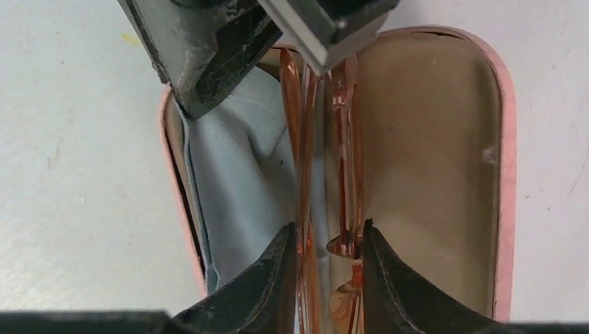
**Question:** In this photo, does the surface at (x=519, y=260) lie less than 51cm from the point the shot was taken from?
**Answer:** Yes.

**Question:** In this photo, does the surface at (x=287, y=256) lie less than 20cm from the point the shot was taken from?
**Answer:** Yes.

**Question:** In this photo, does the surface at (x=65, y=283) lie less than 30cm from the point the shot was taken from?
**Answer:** Yes.

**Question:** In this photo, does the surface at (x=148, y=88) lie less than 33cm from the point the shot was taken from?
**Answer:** Yes.

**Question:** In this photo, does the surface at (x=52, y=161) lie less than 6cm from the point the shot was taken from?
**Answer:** No.

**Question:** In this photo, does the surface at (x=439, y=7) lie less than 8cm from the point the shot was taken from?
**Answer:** No.

